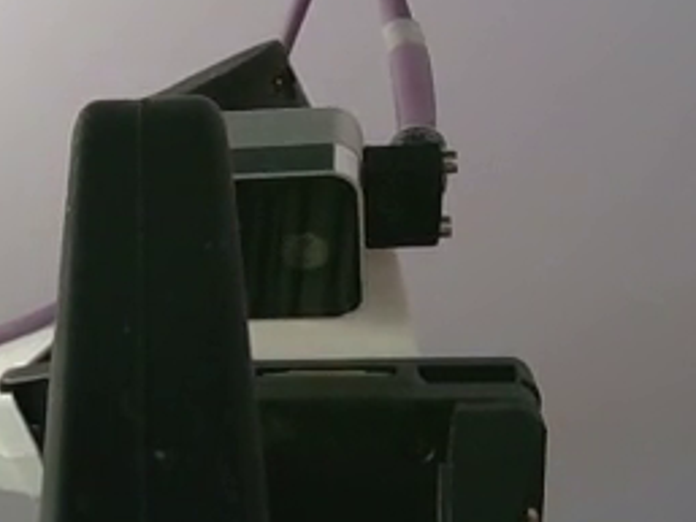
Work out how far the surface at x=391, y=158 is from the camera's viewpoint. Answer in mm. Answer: roughly 224 millimeters
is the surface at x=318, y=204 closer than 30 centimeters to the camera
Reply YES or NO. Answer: YES
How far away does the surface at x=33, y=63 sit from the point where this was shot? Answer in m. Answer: roughly 0.757 meters
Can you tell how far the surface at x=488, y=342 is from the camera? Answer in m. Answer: roughly 0.834 meters
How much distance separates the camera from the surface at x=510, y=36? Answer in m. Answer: roughly 0.787 meters
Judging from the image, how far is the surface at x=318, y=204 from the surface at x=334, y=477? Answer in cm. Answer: roughly 6.6 centimeters
